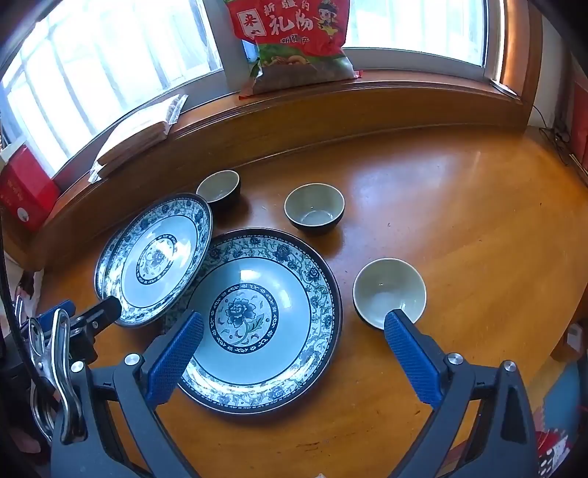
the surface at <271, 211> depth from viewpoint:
24.9 centimetres.
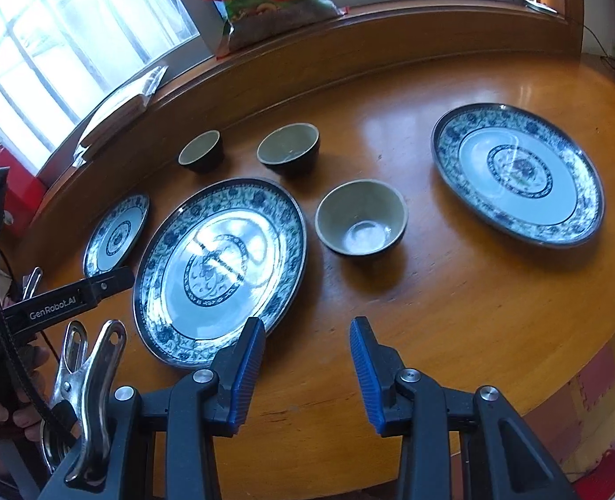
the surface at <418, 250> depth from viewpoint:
17.0 centimetres.
